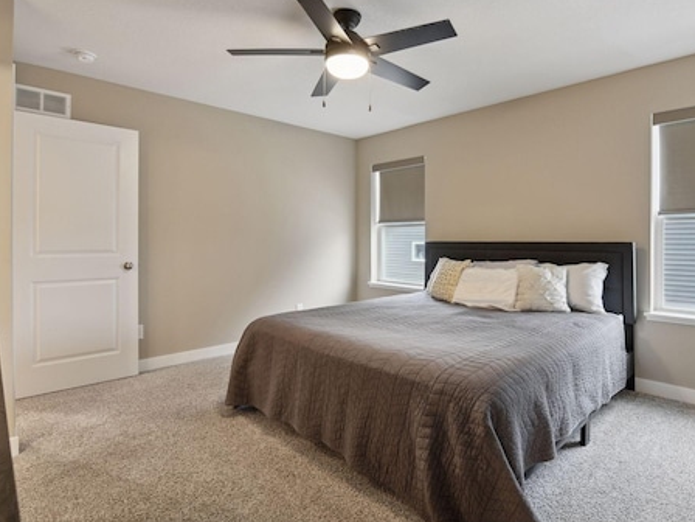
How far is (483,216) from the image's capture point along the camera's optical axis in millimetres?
4057

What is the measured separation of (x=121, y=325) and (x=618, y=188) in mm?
4098

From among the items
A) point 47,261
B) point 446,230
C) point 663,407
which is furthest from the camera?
point 446,230

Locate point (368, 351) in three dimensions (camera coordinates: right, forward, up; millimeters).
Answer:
(113, 2136, -439)

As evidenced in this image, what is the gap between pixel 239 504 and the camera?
2009 millimetres

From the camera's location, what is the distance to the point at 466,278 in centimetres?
344

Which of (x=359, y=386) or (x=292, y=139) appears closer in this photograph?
(x=359, y=386)

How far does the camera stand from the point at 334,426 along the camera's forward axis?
221cm

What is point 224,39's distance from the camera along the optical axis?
111 inches

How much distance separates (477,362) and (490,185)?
2555 millimetres

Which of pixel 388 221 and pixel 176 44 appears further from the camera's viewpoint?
pixel 388 221

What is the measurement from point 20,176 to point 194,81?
1393mm

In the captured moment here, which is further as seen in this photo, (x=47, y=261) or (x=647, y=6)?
(x=47, y=261)

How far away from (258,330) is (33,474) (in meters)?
1.24

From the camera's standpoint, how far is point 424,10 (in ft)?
7.65

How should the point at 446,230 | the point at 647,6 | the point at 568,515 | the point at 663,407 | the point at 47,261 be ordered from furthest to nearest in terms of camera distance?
1. the point at 446,230
2. the point at 47,261
3. the point at 663,407
4. the point at 647,6
5. the point at 568,515

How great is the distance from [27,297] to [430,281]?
10.3 feet

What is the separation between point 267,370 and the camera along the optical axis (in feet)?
9.04

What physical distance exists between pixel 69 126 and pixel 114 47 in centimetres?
77

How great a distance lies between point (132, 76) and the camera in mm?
3559

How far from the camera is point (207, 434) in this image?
2.68 m

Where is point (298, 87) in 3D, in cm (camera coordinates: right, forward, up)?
(-39, 360, 145)

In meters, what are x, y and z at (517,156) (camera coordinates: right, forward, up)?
(1.56, 3.75, 0.96)
